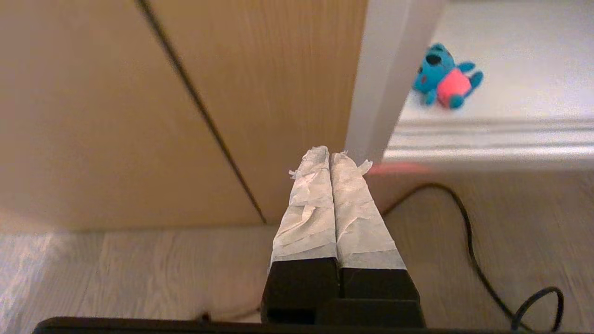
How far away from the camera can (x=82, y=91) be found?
0.282m

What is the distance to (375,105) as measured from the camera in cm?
51.5

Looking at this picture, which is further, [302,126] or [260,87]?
[302,126]

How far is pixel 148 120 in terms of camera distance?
32.8 centimetres

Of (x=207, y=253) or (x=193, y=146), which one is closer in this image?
(x=193, y=146)

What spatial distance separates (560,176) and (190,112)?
0.884 m

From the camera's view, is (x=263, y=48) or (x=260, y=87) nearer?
(x=263, y=48)

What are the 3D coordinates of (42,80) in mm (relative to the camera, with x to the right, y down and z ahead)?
(-227, -81, 268)

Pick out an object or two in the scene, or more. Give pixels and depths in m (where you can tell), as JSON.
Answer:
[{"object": "black cable", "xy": [468, 232]}, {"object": "teal monster plush", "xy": [443, 77], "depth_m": 0.710}]

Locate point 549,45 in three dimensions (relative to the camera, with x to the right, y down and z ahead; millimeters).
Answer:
(689, -341, 816)

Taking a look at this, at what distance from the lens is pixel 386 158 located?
72.5cm

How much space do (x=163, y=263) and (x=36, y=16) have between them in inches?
23.99

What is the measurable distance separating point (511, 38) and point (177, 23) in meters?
0.955

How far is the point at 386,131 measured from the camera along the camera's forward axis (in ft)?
1.958

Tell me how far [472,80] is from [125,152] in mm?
740

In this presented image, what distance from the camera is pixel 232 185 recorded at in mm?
499

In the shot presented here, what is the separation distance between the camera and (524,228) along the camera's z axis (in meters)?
0.697

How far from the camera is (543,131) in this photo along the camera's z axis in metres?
0.720
